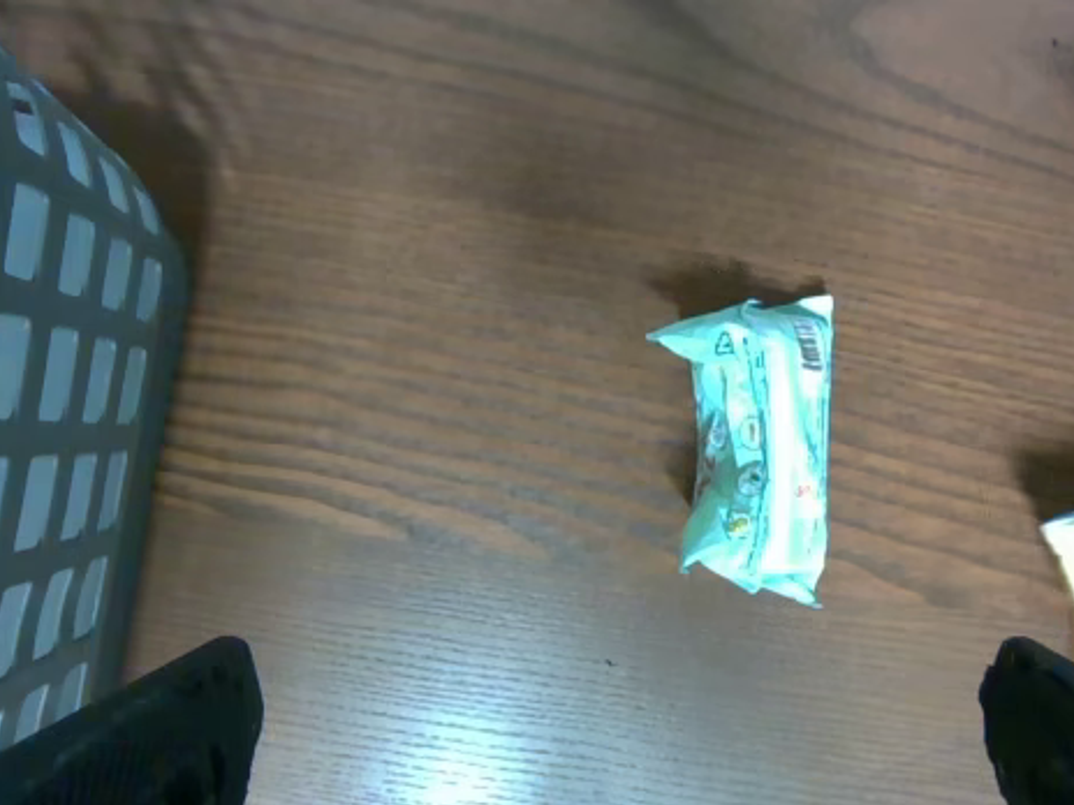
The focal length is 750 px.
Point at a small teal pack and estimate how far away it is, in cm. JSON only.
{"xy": [755, 348], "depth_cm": 28.1}
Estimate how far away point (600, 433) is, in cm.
31.8
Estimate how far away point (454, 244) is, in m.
0.320
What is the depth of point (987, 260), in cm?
33.3
